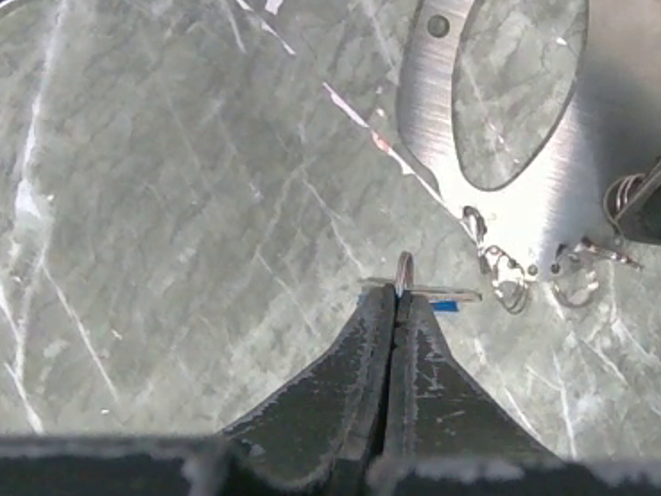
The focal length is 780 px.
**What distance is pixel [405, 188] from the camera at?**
31.0 centimeters

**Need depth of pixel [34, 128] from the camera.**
31.0 centimeters

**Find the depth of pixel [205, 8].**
31.1 centimeters

